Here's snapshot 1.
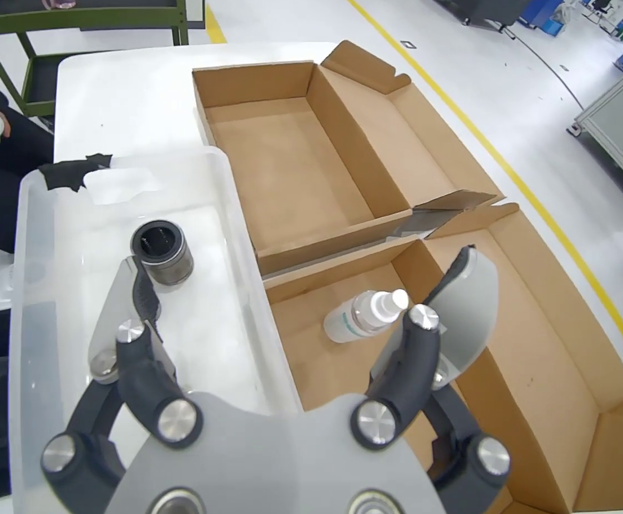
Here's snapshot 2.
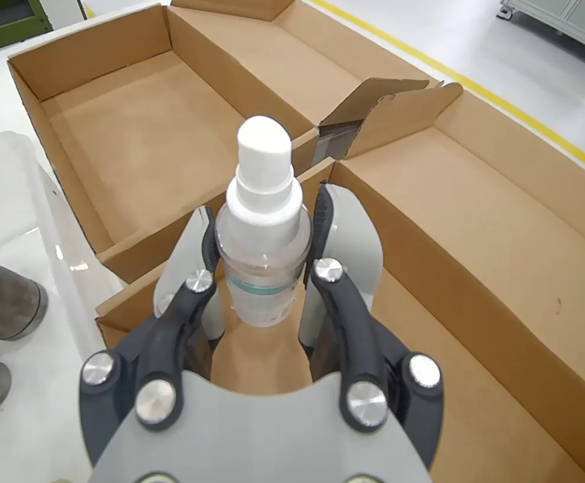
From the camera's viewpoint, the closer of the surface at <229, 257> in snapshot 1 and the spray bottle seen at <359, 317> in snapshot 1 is the spray bottle seen at <359, 317> in snapshot 1.
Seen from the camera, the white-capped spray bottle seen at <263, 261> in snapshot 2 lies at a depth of 105 millimetres.
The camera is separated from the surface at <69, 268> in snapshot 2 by 152 millimetres.
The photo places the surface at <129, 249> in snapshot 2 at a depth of 194 millimetres.
